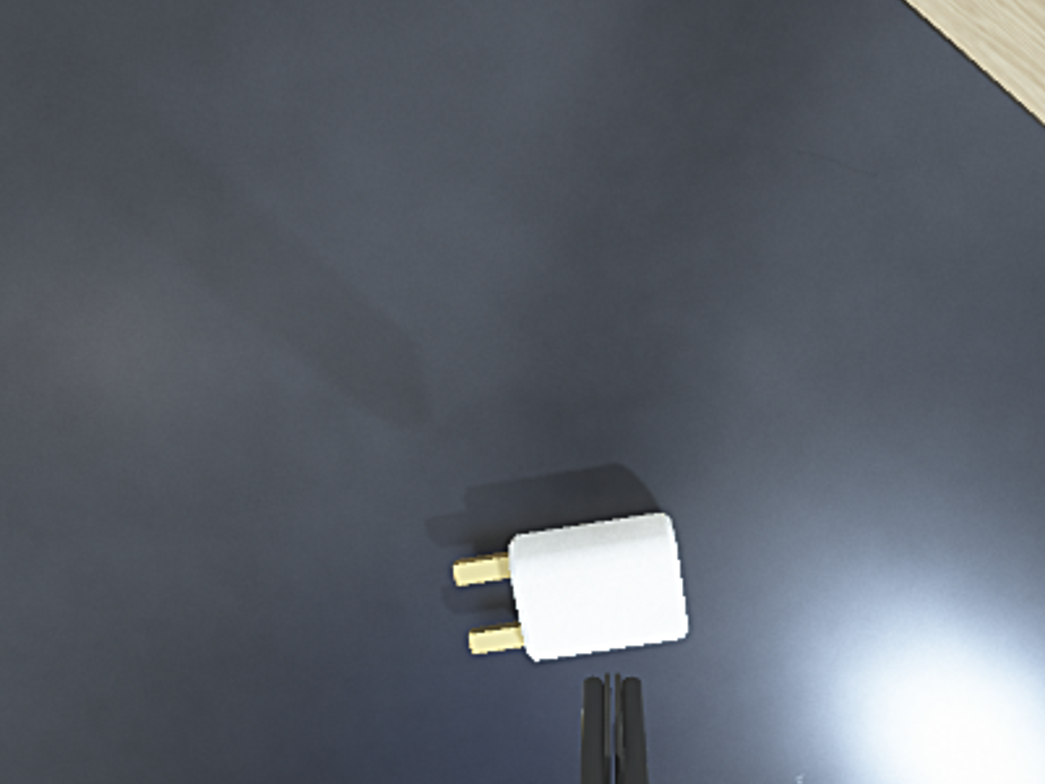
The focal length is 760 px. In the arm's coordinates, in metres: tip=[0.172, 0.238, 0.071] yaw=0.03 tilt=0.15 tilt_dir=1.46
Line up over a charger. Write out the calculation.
Charger: pixel (585, 587)
Where the gripper would land: (606, 613)
Gap right in the picture: about -0.006 m
Gap up in the picture: about 0.008 m
Picture right, in the arm's axes = (cos(yaw), sin(yaw)) = (cos(0.03), sin(0.03)) = (1.000, 0.030)
Picture up, in the arm's axes = (-sin(yaw), cos(yaw)) = (-0.030, 1.000)
Move = gap right * picture right + gap up * picture up = -0.006 * (1.000, 0.030) + 0.008 * (-0.030, 1.000) = (-0.006, 0.008) m
Target = tip + move = (0.172, 0.238) + (-0.006, 0.008) = (0.166, 0.246) m
Length of the move = sqrt((-0.006)^2 + 0.008^2) = 0.010 m
Lined up before moving (within 0.02 m)? 0.010 < 0.02, so yes
